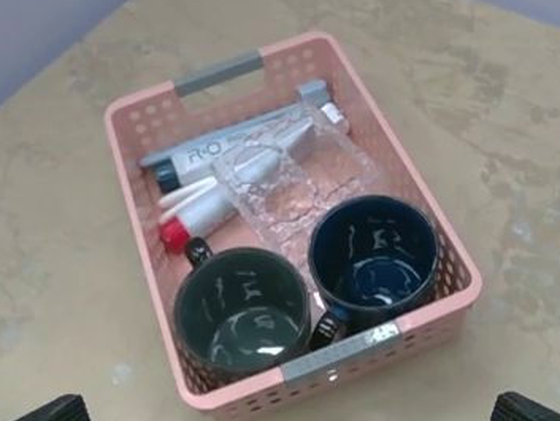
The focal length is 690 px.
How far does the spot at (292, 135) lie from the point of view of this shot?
I'd say 610 millimetres.

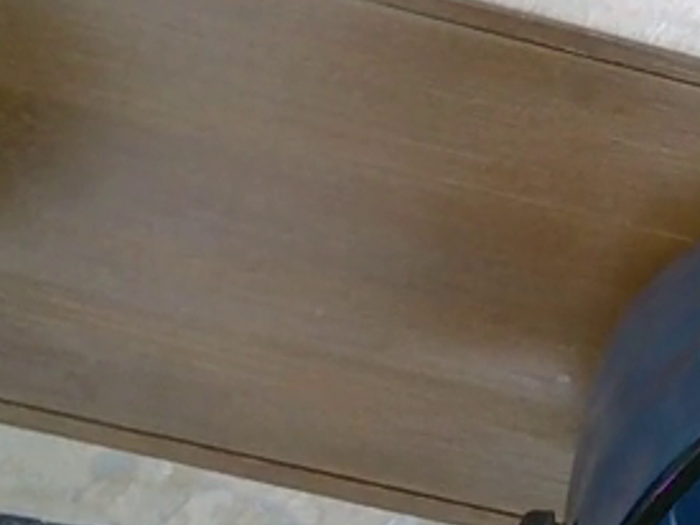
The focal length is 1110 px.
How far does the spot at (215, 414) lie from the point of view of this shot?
I'd say 230 millimetres.

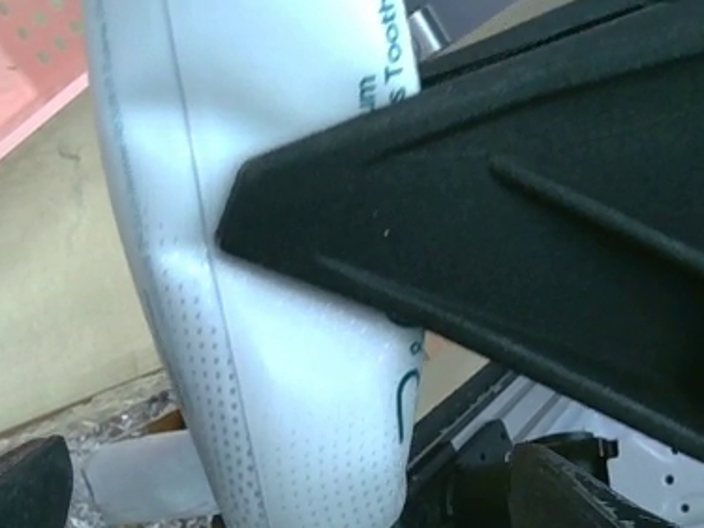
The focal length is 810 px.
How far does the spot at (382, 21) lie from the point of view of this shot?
I'd say 106 millimetres.

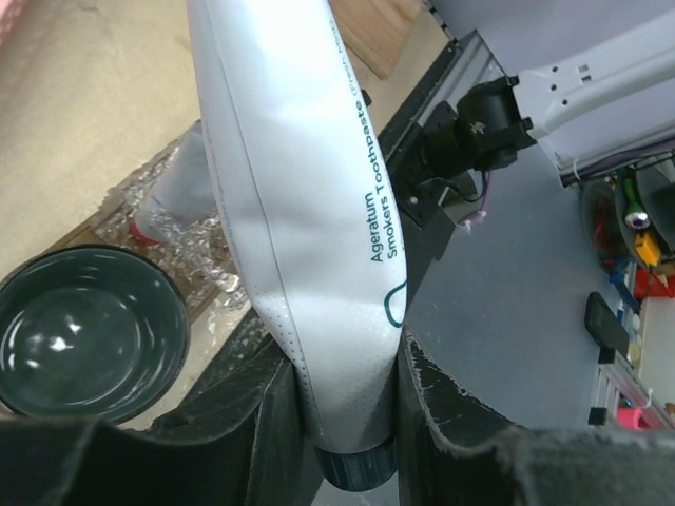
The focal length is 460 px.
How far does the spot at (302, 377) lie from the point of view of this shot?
I'd say 108 millimetres.

